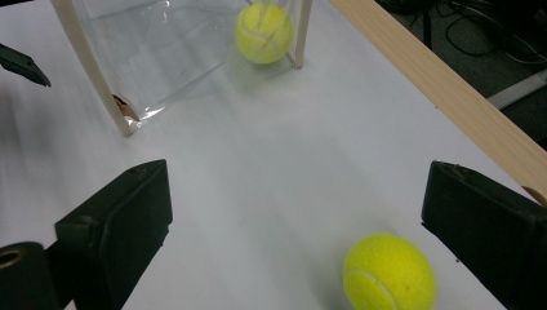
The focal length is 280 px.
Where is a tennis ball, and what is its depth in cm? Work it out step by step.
Location: (388, 273)
Endpoints: (343, 271), (432, 271)
Apparent span = 432 − 343 = 89 px
True span ≈ 6.1 cm
Distance from the camera = focal length × true span / apparent span = 280 × 6.1 / 89 = 19.2 cm
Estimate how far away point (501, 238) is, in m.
0.07
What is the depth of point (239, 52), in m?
0.37
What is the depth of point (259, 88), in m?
0.34
